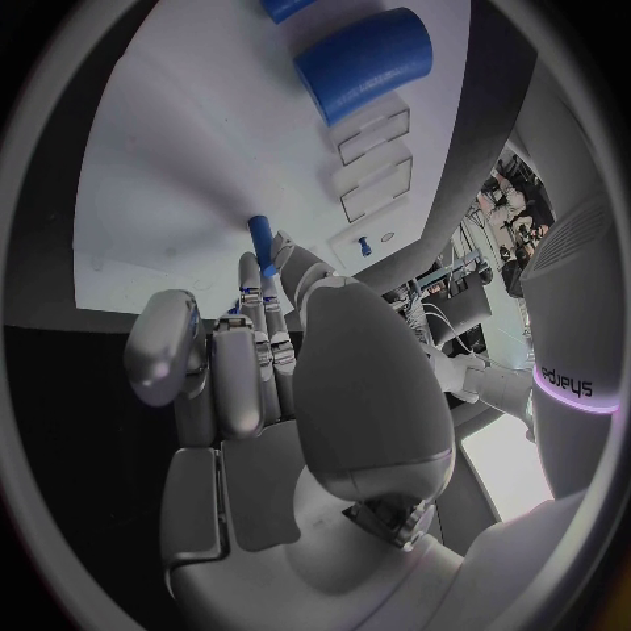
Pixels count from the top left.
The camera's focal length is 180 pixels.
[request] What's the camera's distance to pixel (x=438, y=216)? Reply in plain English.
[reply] I'd say 10.1 inches.
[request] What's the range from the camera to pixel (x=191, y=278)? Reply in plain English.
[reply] It's roughly 6.5 inches from the lens.
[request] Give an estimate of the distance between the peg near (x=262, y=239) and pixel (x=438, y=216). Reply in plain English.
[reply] Just about 12.5 inches.
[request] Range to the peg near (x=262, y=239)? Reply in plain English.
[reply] I'd say 4.9 inches.
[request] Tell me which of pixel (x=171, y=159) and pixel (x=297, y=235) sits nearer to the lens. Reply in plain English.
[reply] Going with pixel (x=171, y=159).
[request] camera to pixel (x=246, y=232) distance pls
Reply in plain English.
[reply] About 5.9 inches.
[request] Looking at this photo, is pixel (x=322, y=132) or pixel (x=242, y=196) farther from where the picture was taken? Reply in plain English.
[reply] Pixel (x=242, y=196) is further.
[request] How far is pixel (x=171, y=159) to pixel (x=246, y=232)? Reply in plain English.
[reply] I get 3.4 inches.
